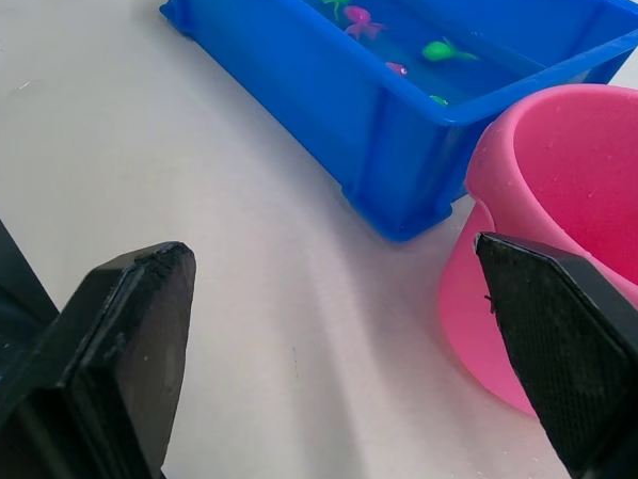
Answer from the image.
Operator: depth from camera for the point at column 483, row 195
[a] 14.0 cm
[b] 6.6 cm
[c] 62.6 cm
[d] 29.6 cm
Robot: [a]
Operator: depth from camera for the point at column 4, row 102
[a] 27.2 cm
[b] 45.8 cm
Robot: [a]
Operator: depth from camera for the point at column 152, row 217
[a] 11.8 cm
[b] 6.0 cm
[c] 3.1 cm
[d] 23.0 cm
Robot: [d]
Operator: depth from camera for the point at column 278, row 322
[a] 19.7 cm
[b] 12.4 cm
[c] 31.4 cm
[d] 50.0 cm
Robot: [a]
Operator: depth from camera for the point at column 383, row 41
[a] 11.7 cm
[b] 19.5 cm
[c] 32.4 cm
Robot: [c]
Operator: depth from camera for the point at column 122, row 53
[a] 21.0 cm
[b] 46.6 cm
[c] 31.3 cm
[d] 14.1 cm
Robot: [c]
